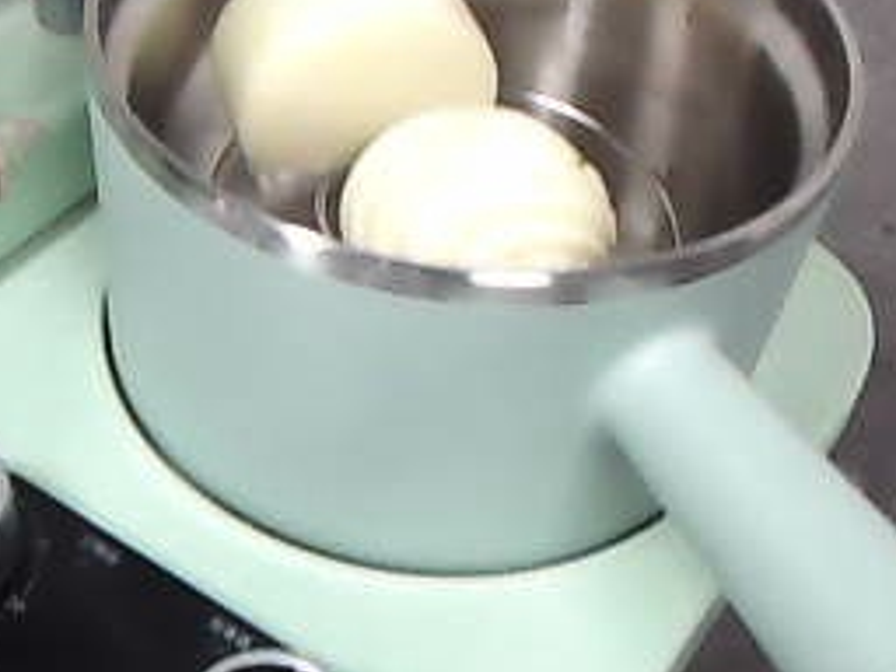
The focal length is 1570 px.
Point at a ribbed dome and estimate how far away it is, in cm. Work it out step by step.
Location: (481, 190)
Edges: (341, 190), (603, 190)
Apparent size = 603 - 341 = 262 px
Physical size ~ 5.4 cm
Depth = focal length * physical size / apparent size = 1570 * 5.4 / 262 = 32.4 cm
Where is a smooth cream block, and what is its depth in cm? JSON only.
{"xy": [344, 50], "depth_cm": 34.5}
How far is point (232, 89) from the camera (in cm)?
35.2
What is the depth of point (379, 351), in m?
0.284
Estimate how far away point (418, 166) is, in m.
0.319
